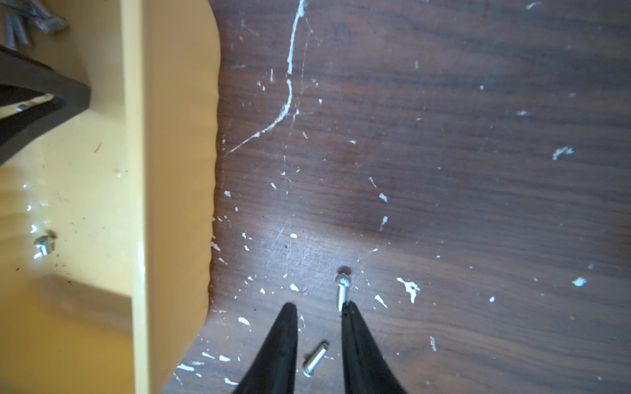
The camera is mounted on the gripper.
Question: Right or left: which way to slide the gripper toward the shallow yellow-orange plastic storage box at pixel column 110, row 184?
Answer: Left.

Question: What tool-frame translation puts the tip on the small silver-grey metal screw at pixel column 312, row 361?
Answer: Left: 3 mm, down: 83 mm and forward: 28 mm.

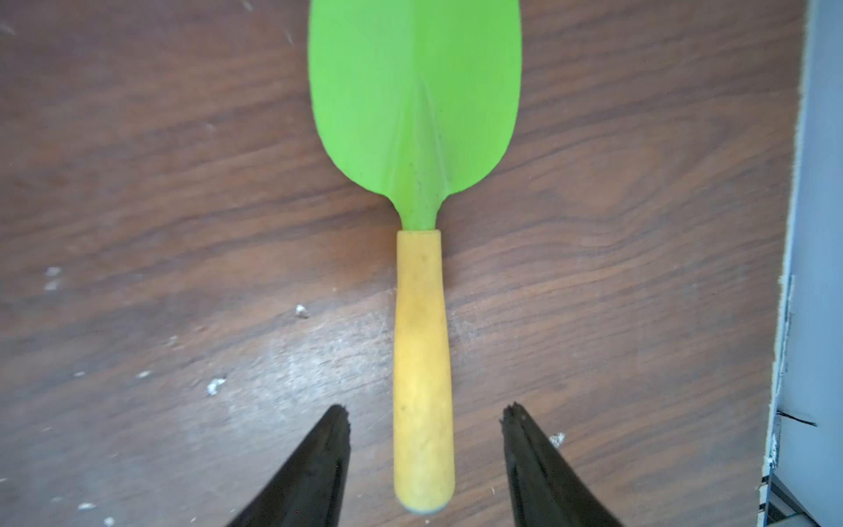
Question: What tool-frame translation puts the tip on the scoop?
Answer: Left: 3 mm, up: 98 mm and forward: 56 mm.

